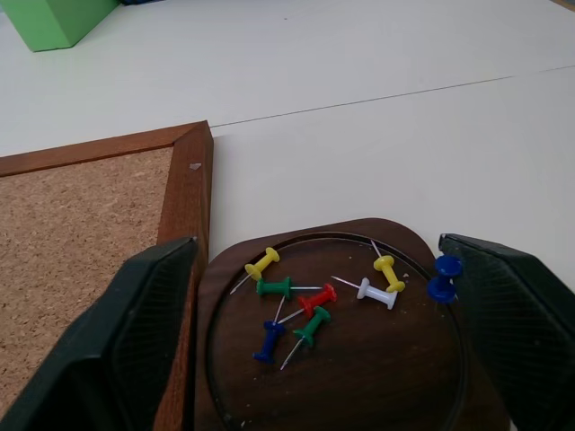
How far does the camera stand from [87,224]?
0.168m

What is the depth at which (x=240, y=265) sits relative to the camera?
14.6 cm

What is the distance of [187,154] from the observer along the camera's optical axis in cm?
19.2

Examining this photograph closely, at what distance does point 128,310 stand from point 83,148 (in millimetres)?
183

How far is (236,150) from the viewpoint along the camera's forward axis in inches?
8.41

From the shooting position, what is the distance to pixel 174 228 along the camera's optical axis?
0.157m

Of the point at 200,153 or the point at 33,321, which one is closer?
the point at 33,321

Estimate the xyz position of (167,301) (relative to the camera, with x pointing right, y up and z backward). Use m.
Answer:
(-0.025, -0.018, -0.076)

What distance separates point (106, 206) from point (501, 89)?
250 mm

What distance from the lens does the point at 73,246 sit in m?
0.159

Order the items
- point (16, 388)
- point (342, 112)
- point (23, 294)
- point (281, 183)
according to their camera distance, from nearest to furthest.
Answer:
point (16, 388)
point (23, 294)
point (281, 183)
point (342, 112)

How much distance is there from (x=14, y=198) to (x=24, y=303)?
0.076 m

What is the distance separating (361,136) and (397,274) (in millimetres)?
103

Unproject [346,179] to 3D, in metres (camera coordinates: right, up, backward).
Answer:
(0.034, 0.020, -0.189)

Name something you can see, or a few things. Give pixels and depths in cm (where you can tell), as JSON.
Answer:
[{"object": "blue pushpin", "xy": [441, 278], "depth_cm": 9.8}, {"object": "dark wooden tray", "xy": [377, 358]}]

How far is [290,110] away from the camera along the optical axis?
0.783 ft

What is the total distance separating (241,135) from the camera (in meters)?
0.224

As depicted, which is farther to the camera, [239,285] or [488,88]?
[488,88]
